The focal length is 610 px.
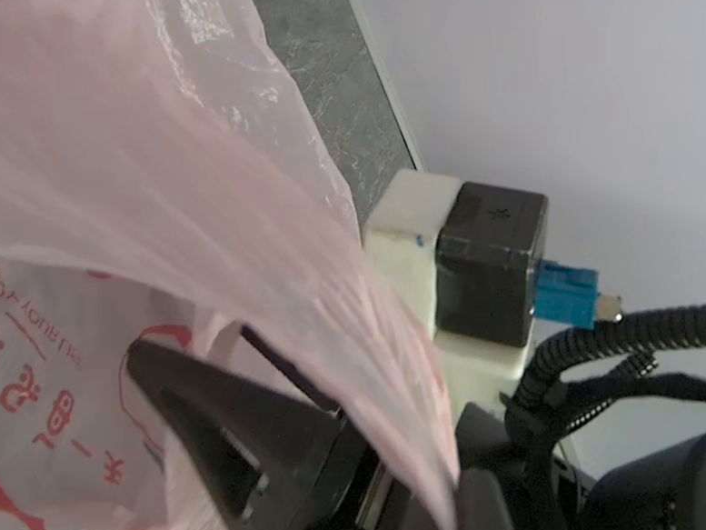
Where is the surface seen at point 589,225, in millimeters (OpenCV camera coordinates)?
(242, -38, 596)

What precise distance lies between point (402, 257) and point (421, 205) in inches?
0.57

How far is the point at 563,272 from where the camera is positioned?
0.522 feet

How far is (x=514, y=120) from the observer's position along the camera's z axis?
0.573 metres

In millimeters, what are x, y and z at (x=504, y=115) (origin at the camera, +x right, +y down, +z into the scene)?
(151, -138, 575)

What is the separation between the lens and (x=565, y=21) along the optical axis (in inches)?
19.90

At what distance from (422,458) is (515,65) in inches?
20.14

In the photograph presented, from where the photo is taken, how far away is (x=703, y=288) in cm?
57.0

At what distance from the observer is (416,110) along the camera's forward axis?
2.000 feet

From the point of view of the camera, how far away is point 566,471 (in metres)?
0.175

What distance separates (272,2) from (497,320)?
1.254 ft

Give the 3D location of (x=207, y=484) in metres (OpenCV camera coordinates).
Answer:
(-0.037, 0.053, 0.183)

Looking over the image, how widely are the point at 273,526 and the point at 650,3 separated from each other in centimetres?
48.3

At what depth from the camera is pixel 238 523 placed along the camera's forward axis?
0.595ft

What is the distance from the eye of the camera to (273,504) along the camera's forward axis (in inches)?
6.75

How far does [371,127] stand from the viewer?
553 millimetres
